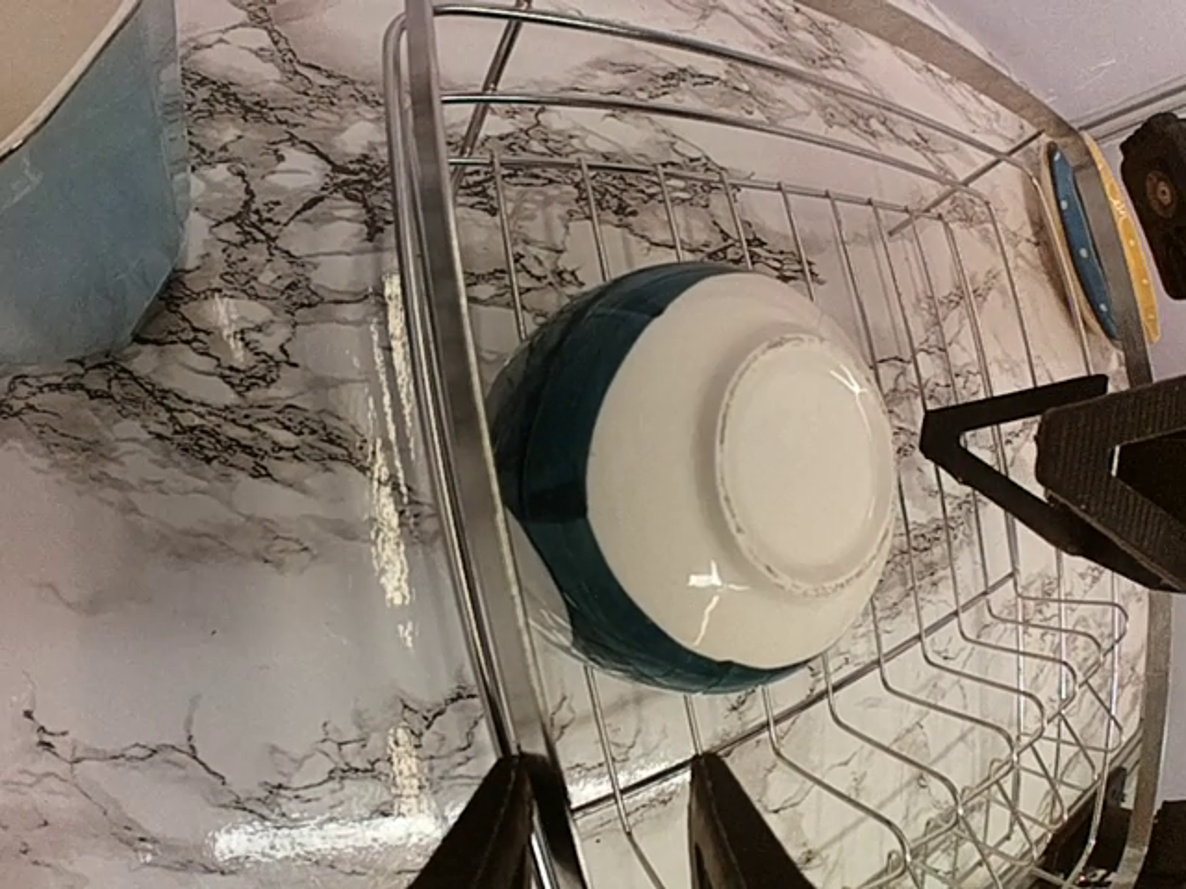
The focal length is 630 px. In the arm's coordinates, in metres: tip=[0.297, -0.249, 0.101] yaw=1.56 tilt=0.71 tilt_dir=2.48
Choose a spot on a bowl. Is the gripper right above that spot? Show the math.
Bowl: at (690, 426)
Where the gripper would land: (464, 668)
Offset right in the image: about 0.022 m
Offset up in the image: about 0.061 m
Image right, in the arm's axes = (cos(yaw), sin(yaw)) = (cos(1.56), sin(1.56)) = (0.011, 1.000)
Image up, in the arm's axes = (-sin(yaw), cos(yaw)) = (-1.000, 0.011)
Move = offset right * image right + offset up * image up = 0.022 * (0.011, 1.000) + 0.061 * (-1.000, 0.011) = (-0.061, 0.023) m
New position = tip + move = (0.297, -0.249) + (-0.061, 0.023) = (0.236, -0.226) m
Distance to move = sqrt((-0.061)^2 + 0.023^2) = 0.065 m
Lined up (within 0.02 m)? 0.065 >= 0.02, so no
